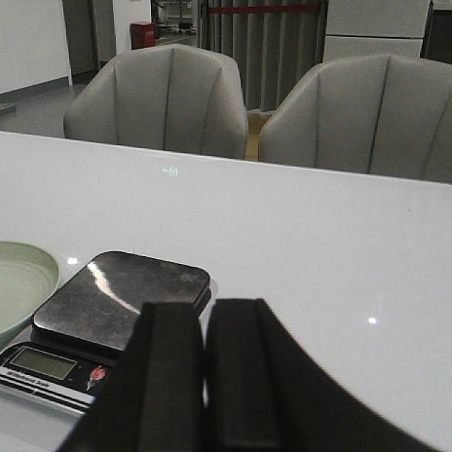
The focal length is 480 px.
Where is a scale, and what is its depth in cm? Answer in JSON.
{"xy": [57, 364], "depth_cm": 40.5}
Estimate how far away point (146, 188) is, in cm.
81.1
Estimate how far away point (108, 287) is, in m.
0.481
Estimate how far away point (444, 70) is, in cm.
104.0
